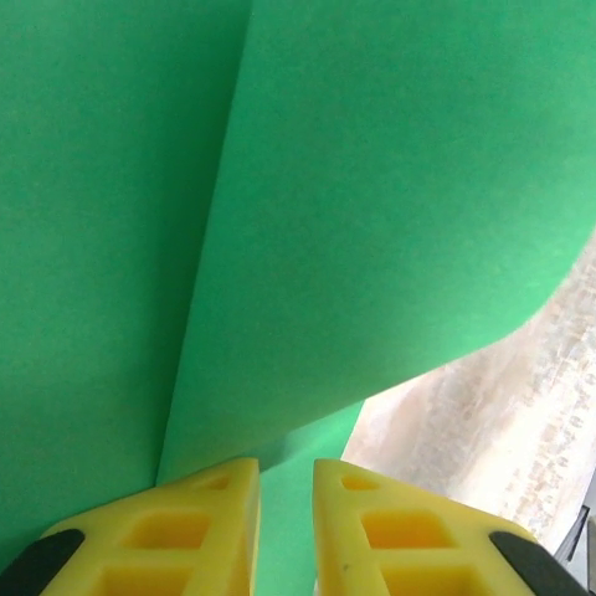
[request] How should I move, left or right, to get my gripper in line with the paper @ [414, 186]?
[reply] right
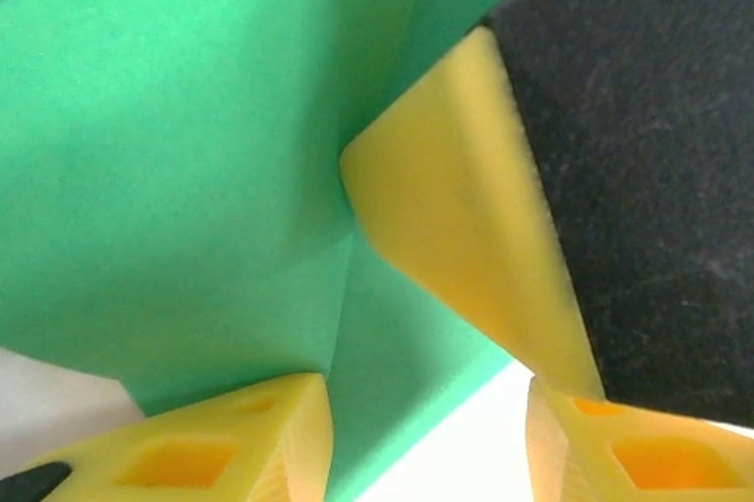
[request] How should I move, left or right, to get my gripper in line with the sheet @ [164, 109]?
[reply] left
